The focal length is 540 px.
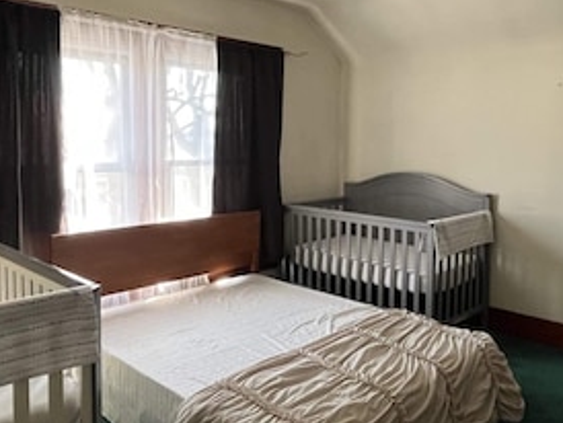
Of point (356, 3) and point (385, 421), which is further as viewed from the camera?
point (356, 3)

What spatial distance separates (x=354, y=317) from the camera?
8.82 ft

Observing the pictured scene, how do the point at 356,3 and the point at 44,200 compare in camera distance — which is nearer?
the point at 44,200

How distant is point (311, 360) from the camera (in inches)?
86.4

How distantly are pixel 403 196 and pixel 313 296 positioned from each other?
131 centimetres

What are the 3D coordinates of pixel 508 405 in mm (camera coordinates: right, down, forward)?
(1042, 869, 2369)

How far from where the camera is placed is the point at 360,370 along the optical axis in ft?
6.96

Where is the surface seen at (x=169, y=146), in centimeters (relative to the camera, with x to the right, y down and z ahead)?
(-65, -42, 343)

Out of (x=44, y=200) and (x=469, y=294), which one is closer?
(x=44, y=200)

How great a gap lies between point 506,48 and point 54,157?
2786 millimetres

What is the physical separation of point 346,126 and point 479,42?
134cm

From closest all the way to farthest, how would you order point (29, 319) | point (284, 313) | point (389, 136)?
1. point (29, 319)
2. point (284, 313)
3. point (389, 136)

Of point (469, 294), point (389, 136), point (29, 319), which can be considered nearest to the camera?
point (29, 319)

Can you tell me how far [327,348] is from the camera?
2300mm

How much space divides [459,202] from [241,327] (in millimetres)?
1848

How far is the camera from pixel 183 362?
2.37m

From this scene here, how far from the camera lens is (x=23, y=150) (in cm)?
285

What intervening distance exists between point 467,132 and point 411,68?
68 cm

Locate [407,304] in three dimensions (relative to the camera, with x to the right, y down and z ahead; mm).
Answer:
(825, 578, 3361)

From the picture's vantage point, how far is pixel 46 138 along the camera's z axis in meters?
2.90

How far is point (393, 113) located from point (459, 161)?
0.68 metres

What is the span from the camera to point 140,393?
2335mm

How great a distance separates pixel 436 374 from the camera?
210 cm
